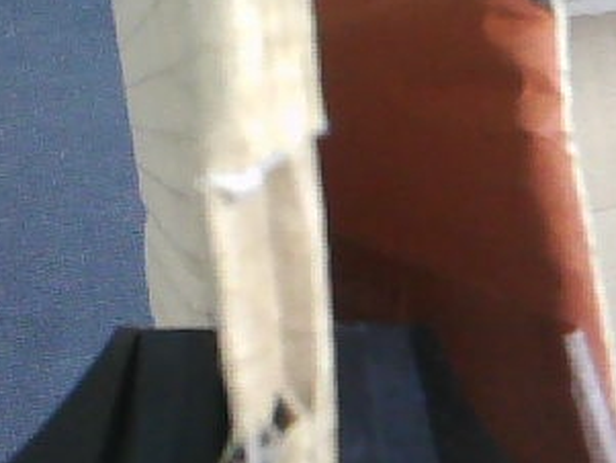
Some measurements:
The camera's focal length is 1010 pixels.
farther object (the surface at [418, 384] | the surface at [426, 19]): the surface at [426, 19]
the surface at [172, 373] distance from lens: 0.097 meters
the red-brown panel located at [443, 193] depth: 0.141 meters
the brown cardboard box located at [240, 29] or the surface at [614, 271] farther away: the surface at [614, 271]
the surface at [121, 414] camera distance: 0.093 meters
